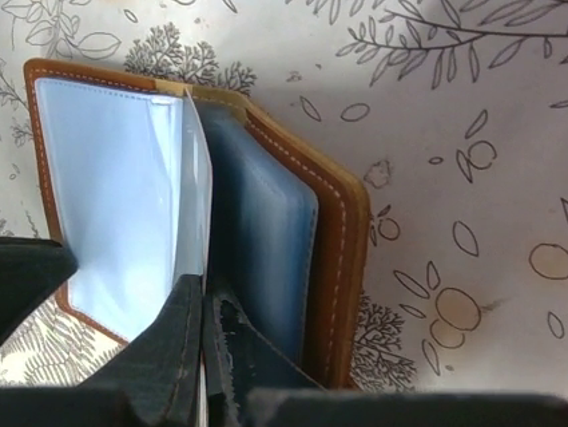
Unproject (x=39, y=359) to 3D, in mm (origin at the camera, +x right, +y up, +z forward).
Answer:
(-117, -70, 263)

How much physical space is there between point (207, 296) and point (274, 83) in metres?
0.060

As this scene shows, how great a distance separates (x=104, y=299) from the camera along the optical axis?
206 millimetres

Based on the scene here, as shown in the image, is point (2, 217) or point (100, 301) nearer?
point (100, 301)

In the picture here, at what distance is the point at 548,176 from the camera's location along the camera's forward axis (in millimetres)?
124

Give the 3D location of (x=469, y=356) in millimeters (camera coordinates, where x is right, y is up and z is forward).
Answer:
(44, -34, 145)

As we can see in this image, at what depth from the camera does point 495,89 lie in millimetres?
125

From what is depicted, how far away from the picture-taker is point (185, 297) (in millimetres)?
122

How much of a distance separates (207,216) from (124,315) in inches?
3.31

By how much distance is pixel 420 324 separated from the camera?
14.9cm

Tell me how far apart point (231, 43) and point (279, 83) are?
18 millimetres

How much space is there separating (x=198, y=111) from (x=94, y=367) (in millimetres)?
139

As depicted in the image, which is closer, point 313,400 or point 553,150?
point 313,400

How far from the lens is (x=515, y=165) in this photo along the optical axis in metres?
0.127

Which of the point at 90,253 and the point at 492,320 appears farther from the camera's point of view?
the point at 90,253

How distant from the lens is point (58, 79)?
7.00 inches

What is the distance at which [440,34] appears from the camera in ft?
0.416

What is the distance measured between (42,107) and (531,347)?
0.511 ft

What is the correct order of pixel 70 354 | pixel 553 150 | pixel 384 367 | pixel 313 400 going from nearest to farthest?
pixel 313 400, pixel 553 150, pixel 384 367, pixel 70 354

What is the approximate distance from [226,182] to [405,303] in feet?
0.179

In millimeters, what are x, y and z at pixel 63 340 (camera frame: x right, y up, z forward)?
(-98, -57, 246)

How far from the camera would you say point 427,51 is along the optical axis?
0.424 ft

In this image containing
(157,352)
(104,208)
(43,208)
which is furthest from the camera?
(43,208)
